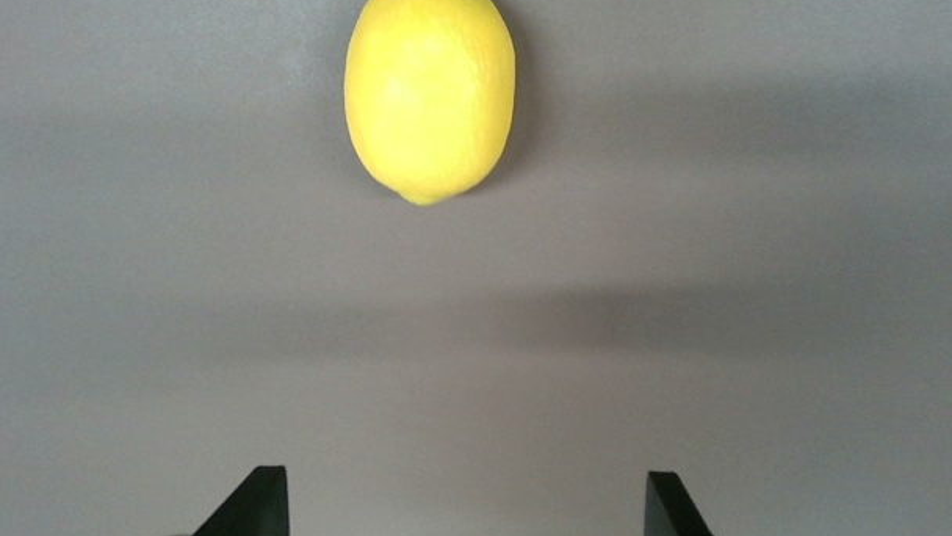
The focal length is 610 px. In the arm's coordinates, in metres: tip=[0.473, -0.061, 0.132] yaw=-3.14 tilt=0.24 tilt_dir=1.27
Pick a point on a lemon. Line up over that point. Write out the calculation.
Lemon: at (429, 65)
Going straight down, the gripper lands at: (503, 317)
Gap right in the picture ≈ -0.018 m
Gap up in the picture ≈ 0.113 m
Picture right, in the arm's axes = (cos(yaw), sin(yaw)) = (cos(-3.14), sin(-3.14)) = (-1.000, -0.002)
Picture up, in the arm's axes = (-sin(yaw), cos(yaw)) = (0.002, -1.000)
Move = gap right × picture right + gap up × picture up = -0.018 × (-1.000, -0.002) + 0.113 × (0.002, -1.000) = (0.018, -0.113) m
Goal = tip + move = (0.473, -0.061) + (0.018, -0.113) = (0.491, -0.174) m
Length of the move = √(0.018² + (-0.113)²) = 0.114 m
Lined up before the move (within 0.02 m)? 0.114 ≥ 0.02, so no
